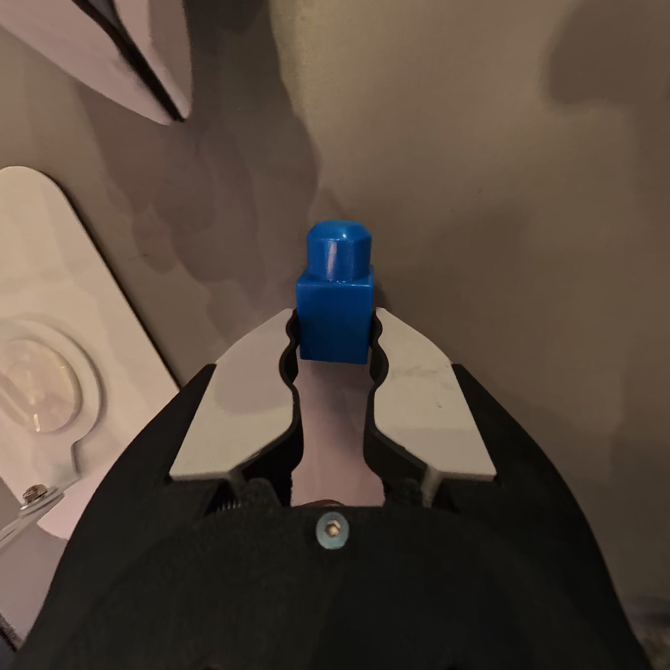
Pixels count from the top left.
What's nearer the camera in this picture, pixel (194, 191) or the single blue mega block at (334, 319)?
single blue mega block at (334, 319)

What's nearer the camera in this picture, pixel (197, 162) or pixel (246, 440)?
pixel (246, 440)

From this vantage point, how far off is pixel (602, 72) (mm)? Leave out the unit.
121

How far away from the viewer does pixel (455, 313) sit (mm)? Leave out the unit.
151

